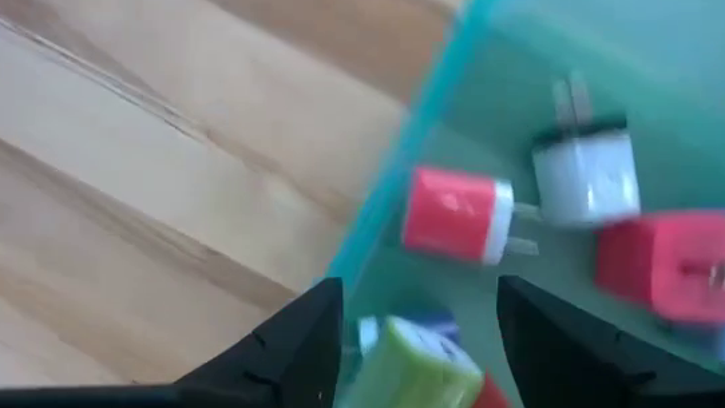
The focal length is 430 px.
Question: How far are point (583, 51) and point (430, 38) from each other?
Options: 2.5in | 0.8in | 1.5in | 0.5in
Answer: 2.5in

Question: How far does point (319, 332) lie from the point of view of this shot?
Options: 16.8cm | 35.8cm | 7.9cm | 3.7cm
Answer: 7.9cm

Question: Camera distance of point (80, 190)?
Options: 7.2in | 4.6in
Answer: 7.2in

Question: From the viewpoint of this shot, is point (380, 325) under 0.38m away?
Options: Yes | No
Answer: Yes

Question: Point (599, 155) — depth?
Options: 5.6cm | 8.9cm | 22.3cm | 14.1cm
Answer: 14.1cm

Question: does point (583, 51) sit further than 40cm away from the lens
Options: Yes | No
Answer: No

